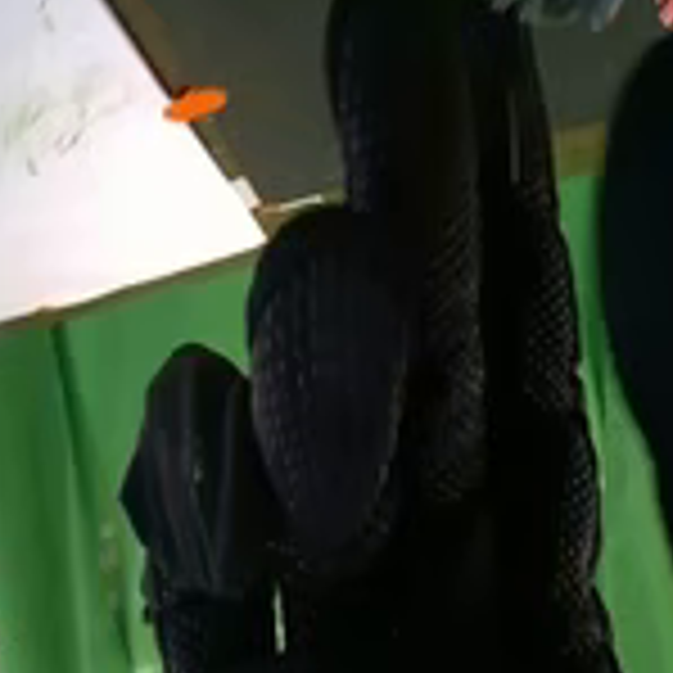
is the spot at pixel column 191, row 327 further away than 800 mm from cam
yes

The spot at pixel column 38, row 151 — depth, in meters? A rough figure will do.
0.19 m

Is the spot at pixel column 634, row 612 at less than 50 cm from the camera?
no

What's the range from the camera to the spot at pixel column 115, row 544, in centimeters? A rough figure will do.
130 cm

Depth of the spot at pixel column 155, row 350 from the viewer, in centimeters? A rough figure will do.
127 cm

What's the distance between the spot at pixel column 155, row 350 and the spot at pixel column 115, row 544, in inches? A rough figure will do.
12 in

